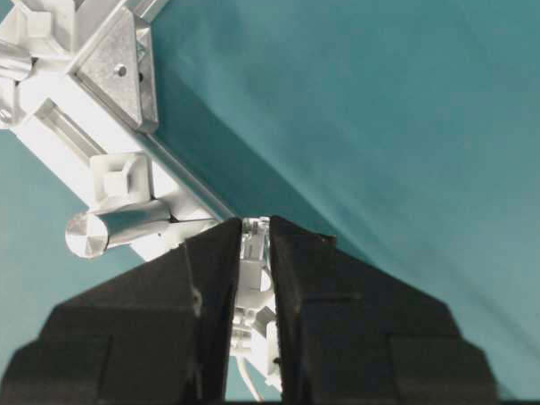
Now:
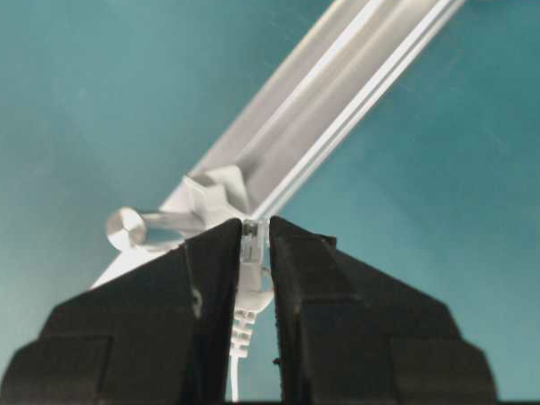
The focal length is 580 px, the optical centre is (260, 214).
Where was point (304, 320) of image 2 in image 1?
on the gripper
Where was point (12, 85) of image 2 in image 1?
out of view
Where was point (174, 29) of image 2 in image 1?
out of view
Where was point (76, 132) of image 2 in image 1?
out of view
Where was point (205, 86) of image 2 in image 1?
out of view
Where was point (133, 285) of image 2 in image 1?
on the gripper
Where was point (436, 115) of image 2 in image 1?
out of view
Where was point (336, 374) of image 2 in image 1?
on the gripper
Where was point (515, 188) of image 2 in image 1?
out of view
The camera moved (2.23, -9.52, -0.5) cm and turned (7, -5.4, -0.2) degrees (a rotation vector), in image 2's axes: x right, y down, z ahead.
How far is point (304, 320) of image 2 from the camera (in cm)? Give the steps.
Same point in image 1: it moves with the camera, so can't triangulate
Depth ≈ 8.1 cm
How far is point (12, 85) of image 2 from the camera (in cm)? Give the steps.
Same point in image 1: out of view, so can't triangulate
Depth ≈ 28.1 cm
